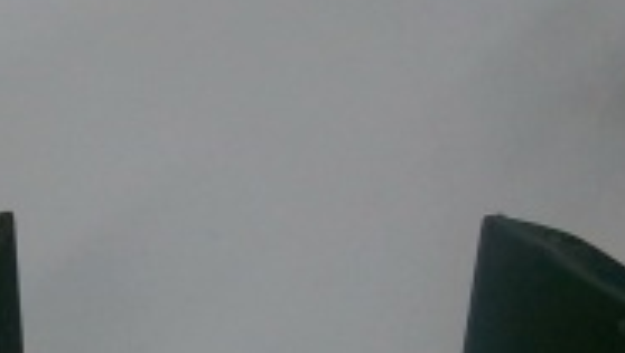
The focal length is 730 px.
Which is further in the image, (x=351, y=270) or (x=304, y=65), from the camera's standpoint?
(x=304, y=65)

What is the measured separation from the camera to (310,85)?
0.290m

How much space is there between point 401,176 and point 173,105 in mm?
87

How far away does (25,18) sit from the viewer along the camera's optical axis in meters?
0.268

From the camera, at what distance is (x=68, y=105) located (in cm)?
25.1

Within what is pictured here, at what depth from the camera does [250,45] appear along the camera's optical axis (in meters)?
0.293

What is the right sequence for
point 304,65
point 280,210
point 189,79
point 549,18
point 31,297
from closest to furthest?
point 31,297, point 280,210, point 189,79, point 304,65, point 549,18

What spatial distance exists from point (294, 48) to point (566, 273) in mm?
219

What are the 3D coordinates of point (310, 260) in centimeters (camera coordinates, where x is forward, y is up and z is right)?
(24.4, -2.8, -0.1)

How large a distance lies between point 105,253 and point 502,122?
16.8cm

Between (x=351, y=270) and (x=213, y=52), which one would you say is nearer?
(x=351, y=270)

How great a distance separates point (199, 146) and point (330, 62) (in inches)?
2.80

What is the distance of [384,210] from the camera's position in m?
0.266

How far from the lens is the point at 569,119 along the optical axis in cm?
32.1

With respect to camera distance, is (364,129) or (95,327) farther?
(364,129)

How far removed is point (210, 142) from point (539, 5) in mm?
177

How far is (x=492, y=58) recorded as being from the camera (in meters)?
0.329

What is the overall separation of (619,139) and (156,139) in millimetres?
188

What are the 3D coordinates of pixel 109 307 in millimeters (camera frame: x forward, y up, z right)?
(212, -39, -61)

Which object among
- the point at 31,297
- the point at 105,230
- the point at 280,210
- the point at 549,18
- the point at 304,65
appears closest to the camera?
the point at 31,297

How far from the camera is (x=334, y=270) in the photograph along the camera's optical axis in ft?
0.803

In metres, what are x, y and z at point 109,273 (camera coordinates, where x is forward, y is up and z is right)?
(0.219, -0.030, -0.063)

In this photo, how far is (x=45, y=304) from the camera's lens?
207 millimetres
